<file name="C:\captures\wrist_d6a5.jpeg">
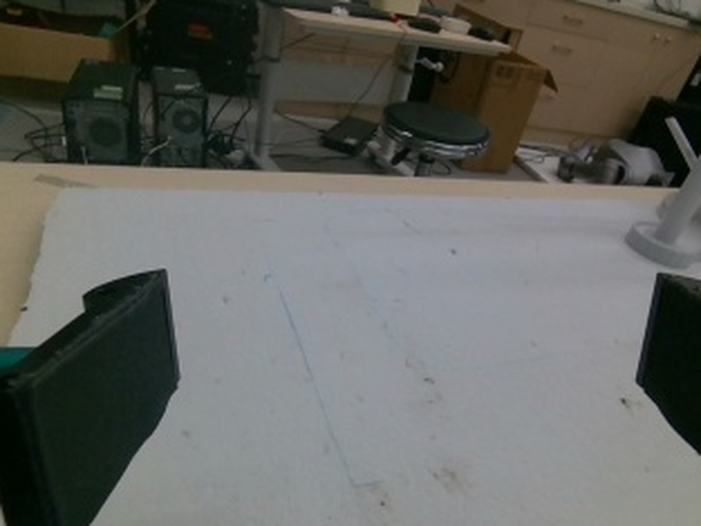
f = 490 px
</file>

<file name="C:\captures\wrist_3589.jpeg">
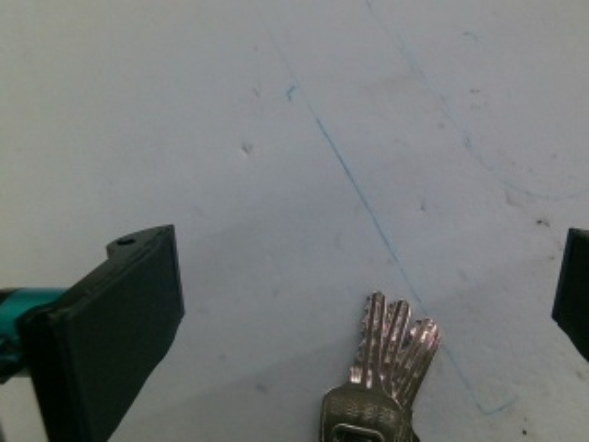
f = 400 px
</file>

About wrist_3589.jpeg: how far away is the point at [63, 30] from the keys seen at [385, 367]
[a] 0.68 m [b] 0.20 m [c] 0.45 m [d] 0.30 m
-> b
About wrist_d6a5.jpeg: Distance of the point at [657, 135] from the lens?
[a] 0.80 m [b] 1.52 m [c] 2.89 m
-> c
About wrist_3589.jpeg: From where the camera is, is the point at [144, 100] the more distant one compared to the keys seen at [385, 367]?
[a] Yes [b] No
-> a
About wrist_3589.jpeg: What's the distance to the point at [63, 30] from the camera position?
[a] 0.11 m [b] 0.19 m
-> b
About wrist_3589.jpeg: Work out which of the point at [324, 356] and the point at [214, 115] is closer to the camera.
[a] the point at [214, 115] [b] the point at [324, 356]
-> b
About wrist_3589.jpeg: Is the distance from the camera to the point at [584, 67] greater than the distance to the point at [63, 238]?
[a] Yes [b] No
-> a
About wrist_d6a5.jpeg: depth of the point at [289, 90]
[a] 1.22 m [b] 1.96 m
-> b
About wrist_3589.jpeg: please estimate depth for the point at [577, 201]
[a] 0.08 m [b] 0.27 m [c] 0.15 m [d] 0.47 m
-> c
